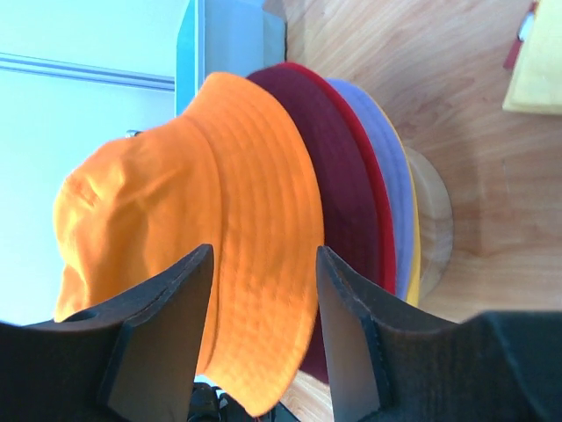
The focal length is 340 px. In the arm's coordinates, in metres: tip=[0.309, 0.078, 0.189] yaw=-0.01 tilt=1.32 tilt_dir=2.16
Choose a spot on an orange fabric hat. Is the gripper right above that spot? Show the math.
Orange fabric hat: at (221, 176)
Spot straight below the gripper: (515, 245)
Gap right in the image ≈ -0.041 m
Gap up in the image ≈ 0.039 m
Image right, in the arm's axes = (cos(yaw), sin(yaw)) = (cos(-0.01), sin(-0.01)) = (1.000, -0.010)
Image up, in the arm's axes = (-sin(yaw), cos(yaw)) = (0.010, 1.000)
Move = gap right × image right + gap up × image up = -0.041 × (1.000, -0.010) + 0.039 × (0.010, 1.000) = (-0.041, 0.039) m
New position = tip + move = (0.309, 0.078) + (-0.041, 0.039) = (0.268, 0.117) m
Length of the move = √((-0.041)² + 0.039²) = 0.057 m
Lined up (within 0.02 m)? 0.057 ≥ 0.02, so no
